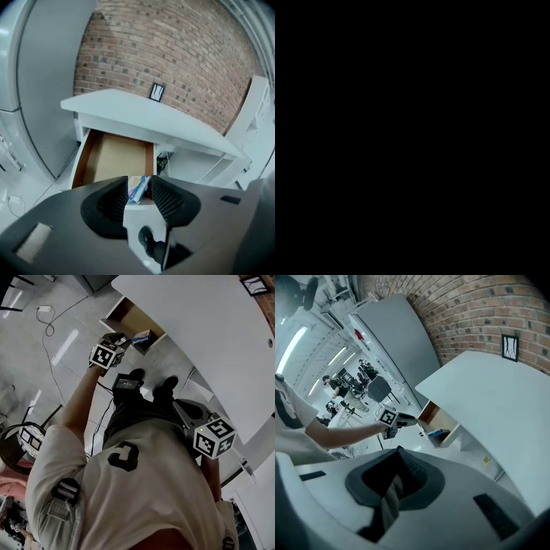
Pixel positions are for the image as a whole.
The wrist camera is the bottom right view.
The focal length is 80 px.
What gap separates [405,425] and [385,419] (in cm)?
10.8

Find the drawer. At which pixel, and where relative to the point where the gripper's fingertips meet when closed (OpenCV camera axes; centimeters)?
(436,416), offset (22.4, -2.2, 57.2)

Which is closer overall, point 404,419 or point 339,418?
point 404,419

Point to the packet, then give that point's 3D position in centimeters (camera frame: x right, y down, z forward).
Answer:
[437, 434], at (15.0, 12.9, 47.5)

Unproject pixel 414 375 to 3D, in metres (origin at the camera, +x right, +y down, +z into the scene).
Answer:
(0.035, -0.420, 0.883)

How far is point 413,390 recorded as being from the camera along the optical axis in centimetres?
97.8

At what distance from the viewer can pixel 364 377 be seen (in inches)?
163.13

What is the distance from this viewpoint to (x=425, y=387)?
51.2 cm

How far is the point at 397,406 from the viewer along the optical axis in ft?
6.194

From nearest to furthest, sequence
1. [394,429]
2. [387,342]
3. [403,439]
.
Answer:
[394,429]
[387,342]
[403,439]

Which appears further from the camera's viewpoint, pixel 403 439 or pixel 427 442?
pixel 403 439

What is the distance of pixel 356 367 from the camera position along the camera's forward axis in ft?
11.672

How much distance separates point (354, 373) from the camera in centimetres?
366.3

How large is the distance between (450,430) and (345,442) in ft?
2.023

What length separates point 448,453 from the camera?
0.864 m

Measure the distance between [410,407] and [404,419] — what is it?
1.277 meters

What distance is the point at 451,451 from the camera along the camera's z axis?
86.0cm

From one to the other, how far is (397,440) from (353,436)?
1092 mm

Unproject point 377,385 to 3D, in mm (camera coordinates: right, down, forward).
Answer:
(-609, -472, 1295)
